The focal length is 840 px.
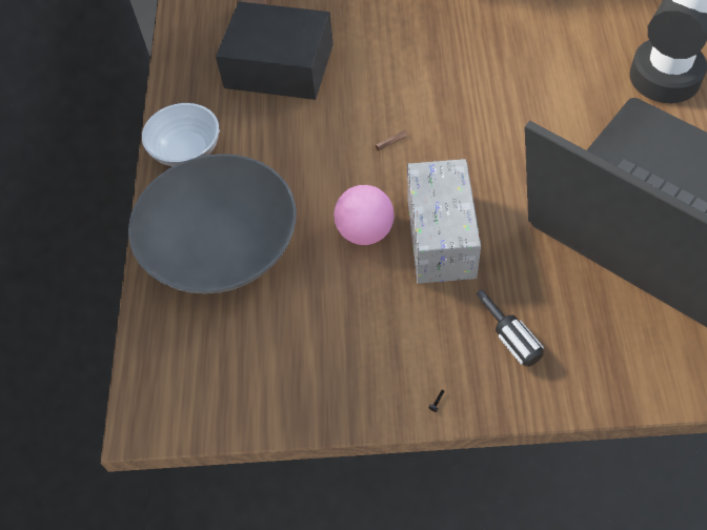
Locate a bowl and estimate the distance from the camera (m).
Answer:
(180,134), 1.055 m

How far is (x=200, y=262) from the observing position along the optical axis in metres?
0.95

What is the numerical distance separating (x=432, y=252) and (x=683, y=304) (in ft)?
0.87

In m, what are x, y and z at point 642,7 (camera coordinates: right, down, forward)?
(0.394, -0.351, 1.135)

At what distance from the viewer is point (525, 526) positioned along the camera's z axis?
168.7 cm

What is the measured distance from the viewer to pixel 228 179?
0.99 meters

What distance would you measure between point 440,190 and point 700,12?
14.25 inches

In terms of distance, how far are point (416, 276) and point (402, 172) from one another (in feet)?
0.48

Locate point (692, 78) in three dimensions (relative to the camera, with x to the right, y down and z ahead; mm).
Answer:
(415, -228, 1016)

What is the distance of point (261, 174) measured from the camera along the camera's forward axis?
3.182ft

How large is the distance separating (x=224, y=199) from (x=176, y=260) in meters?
0.10

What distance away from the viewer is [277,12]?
3.559 ft

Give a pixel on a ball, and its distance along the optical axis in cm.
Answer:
(364,215), 90.4 cm

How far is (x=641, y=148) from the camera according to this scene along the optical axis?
99.2 cm

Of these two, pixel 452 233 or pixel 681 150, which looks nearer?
pixel 452 233

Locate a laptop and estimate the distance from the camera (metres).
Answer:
[700, 246], 0.731 metres

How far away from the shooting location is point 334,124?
41.51 inches

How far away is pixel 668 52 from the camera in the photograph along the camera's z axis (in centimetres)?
98.3
